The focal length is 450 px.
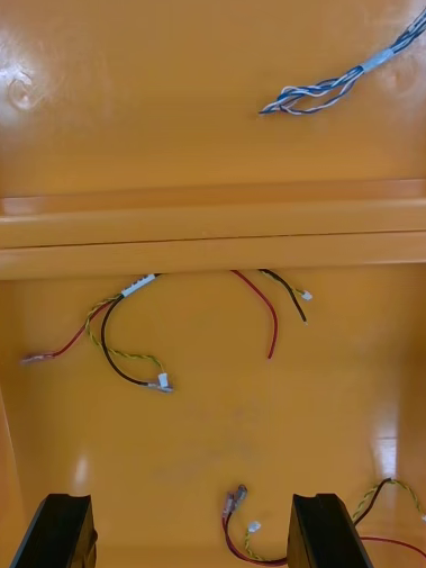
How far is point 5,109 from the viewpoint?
0.248 meters

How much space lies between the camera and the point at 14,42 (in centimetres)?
23.8

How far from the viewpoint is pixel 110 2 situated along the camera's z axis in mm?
234

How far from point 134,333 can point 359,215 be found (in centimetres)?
15.5

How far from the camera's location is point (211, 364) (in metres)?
0.291

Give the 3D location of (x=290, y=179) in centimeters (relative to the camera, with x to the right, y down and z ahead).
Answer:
(4.5, -6.0, 26.0)

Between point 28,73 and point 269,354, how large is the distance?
0.220 meters

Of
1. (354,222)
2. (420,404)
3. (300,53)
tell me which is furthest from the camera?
(420,404)

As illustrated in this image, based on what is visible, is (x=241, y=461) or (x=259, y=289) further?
(x=241, y=461)

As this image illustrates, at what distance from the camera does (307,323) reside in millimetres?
285

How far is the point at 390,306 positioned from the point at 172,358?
14.2 centimetres

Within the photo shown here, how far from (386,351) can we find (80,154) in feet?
0.741

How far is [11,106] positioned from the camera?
247 millimetres

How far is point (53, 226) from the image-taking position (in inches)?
8.00

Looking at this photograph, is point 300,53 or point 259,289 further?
point 259,289

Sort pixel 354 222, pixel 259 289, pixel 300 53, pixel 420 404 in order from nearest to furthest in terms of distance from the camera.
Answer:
pixel 354 222, pixel 300 53, pixel 259 289, pixel 420 404

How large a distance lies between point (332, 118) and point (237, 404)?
0.187m

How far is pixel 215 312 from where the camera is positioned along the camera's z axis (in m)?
0.282

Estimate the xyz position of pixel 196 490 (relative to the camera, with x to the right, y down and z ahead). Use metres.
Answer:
(-0.012, 0.150, 0.317)

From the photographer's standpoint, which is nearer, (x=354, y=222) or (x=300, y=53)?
(x=354, y=222)

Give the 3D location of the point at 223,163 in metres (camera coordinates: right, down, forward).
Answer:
(0.006, -0.069, 0.257)

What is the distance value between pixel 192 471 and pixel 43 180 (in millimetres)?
220

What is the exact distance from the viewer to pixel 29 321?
28.1 centimetres
